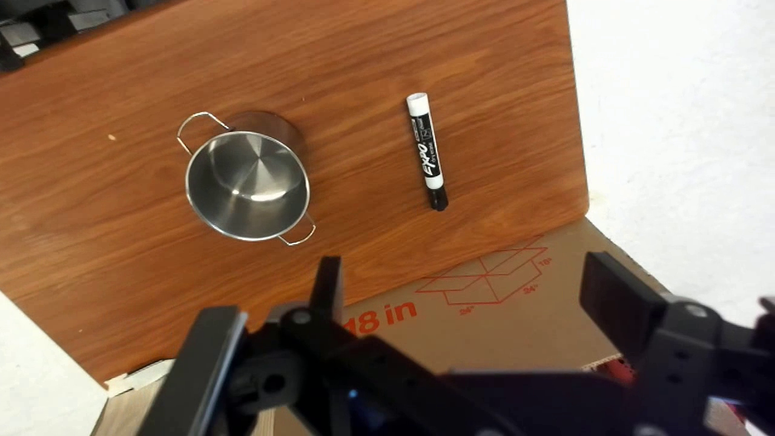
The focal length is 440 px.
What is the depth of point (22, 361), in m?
1.427
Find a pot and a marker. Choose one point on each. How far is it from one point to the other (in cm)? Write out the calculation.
Pot: pixel (250, 187), depth ≈ 42.6 cm
Marker: pixel (427, 145), depth ≈ 41.5 cm
Gap in the image plane ≈ 17.3 cm
Depth gap = 42.6 - 41.5 = 1.1 cm
Total distance = √(gap in the image plane² + depth gap²) = √(17.3² + 1.1²) = 17.3 cm
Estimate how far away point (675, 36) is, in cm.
115.5
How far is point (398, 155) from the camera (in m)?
0.434
